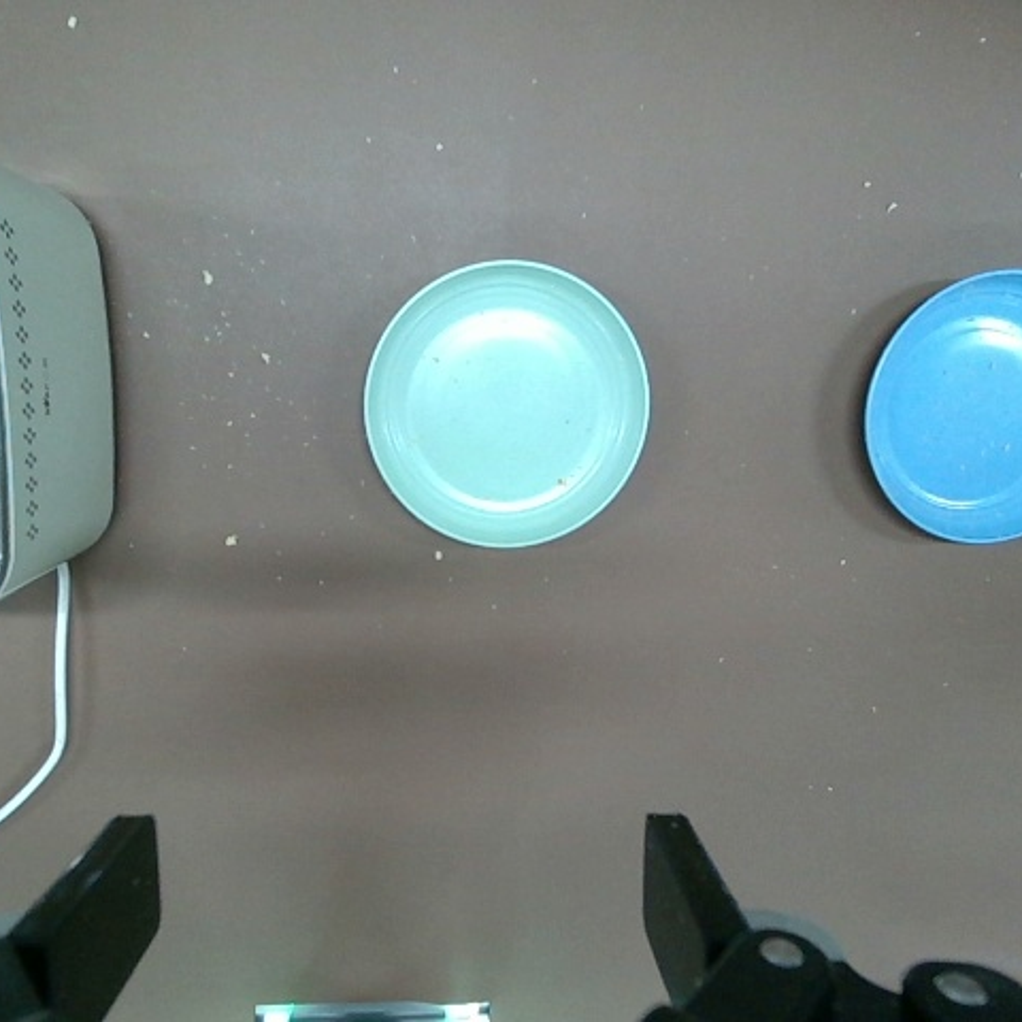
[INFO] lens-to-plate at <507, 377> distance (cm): 59
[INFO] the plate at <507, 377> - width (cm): 20
